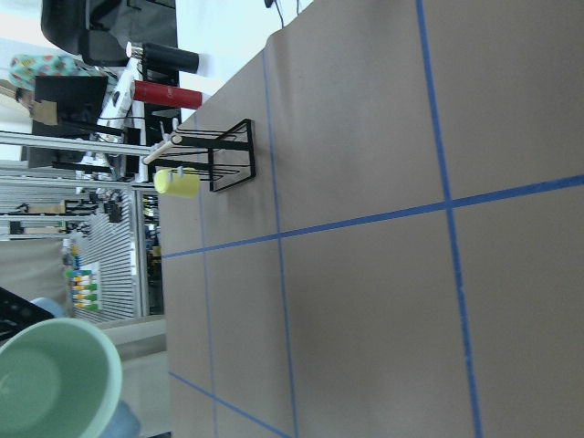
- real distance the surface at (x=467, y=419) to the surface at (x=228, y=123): 2.6 feet
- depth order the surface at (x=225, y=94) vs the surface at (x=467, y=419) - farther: the surface at (x=225, y=94)
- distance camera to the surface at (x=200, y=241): 4.0 feet
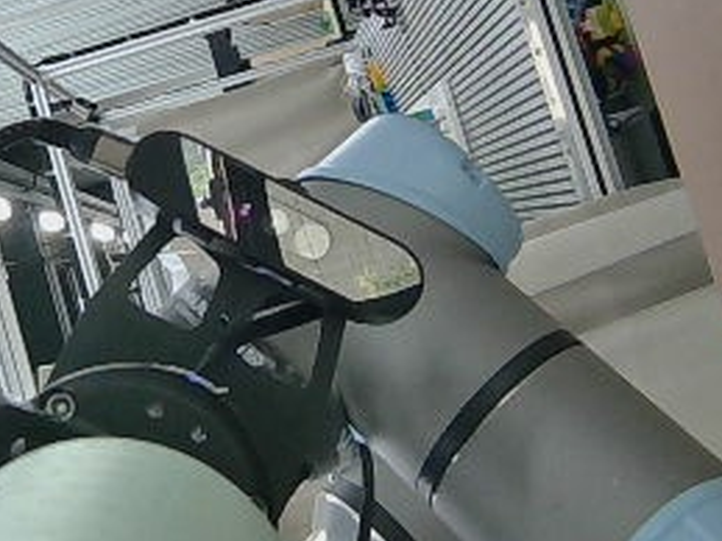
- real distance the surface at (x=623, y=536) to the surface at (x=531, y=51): 5.8 feet
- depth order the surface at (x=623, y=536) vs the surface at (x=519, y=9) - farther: the surface at (x=519, y=9)
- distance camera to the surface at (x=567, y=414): 1.3 feet
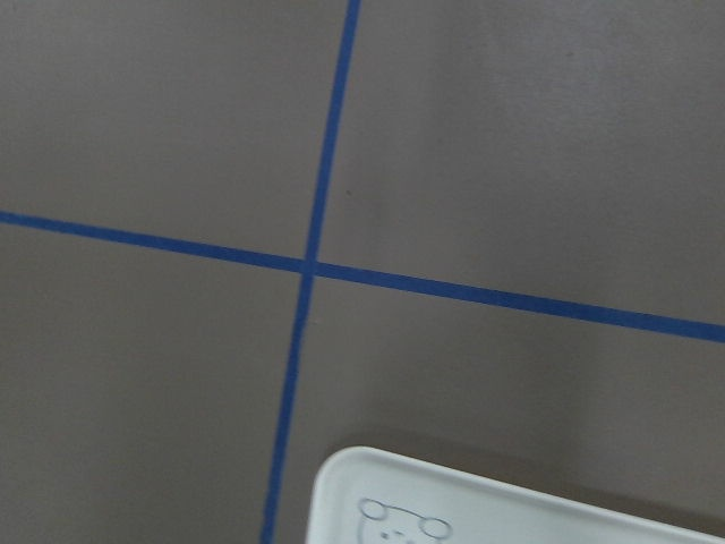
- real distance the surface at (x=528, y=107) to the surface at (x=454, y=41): 0.2 feet
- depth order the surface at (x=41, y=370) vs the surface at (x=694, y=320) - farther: the surface at (x=41, y=370)
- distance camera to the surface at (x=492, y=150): 1.2 feet
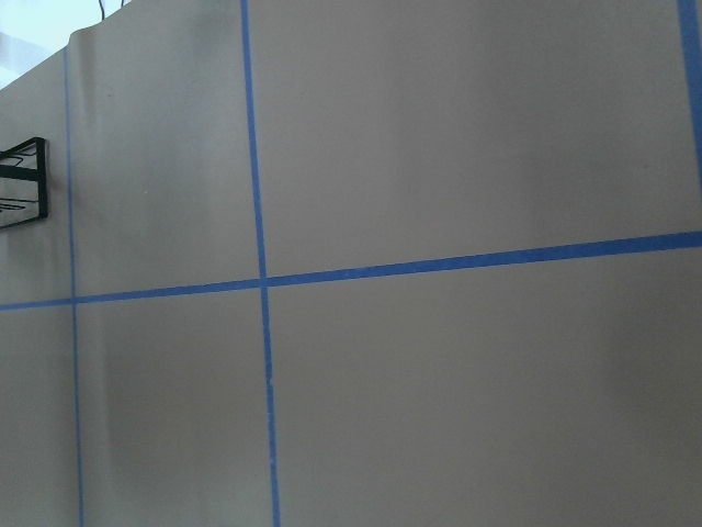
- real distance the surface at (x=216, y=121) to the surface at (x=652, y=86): 1.4 feet
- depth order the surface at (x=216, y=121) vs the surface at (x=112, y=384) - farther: the surface at (x=112, y=384)
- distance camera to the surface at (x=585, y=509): 1.2 feet
